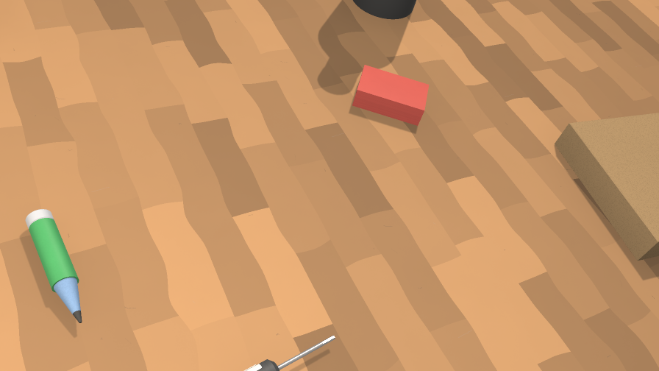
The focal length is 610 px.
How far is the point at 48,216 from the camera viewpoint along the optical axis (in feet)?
1.38

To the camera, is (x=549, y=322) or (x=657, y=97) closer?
(x=549, y=322)

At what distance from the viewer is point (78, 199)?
45.3 centimetres

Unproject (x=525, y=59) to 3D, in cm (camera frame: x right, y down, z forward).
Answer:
(22.2, -14.3, 69.0)

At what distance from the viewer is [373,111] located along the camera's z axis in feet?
1.91

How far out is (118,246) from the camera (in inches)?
17.15

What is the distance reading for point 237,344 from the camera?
0.41 m

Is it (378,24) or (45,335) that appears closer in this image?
(45,335)

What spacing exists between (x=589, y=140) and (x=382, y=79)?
20.3 centimetres

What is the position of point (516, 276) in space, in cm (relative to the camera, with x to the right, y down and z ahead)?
(15.1, 7.3, 49.2)

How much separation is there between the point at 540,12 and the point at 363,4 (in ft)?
0.79

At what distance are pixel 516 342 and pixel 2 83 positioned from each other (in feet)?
1.52

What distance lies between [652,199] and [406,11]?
0.32m

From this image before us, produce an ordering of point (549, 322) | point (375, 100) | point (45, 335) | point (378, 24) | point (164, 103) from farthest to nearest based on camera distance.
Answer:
point (378, 24) > point (375, 100) > point (164, 103) > point (549, 322) > point (45, 335)

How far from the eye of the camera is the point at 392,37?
2.179 feet

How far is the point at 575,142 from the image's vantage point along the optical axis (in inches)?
22.78

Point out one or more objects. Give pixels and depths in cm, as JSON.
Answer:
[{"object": "block", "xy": [391, 95], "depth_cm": 57.1}, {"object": "marker", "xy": [55, 259], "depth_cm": 40.1}]

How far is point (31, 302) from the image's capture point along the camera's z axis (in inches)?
15.63
